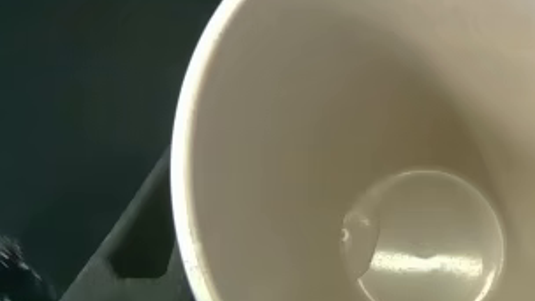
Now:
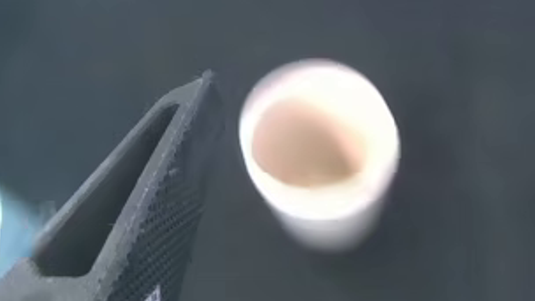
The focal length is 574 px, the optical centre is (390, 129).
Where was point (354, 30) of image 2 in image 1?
out of view
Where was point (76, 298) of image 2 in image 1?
on the gripper
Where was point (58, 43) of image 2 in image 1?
out of view
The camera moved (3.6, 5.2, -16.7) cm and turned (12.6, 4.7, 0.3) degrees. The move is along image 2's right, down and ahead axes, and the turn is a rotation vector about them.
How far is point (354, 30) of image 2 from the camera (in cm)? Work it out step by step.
Same point in image 1: out of view, so can't triangulate
Depth by eye: about 46.2 cm
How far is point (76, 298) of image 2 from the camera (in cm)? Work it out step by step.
Same point in image 1: it moves with the camera, so can't triangulate
Depth by eye: about 7.7 cm
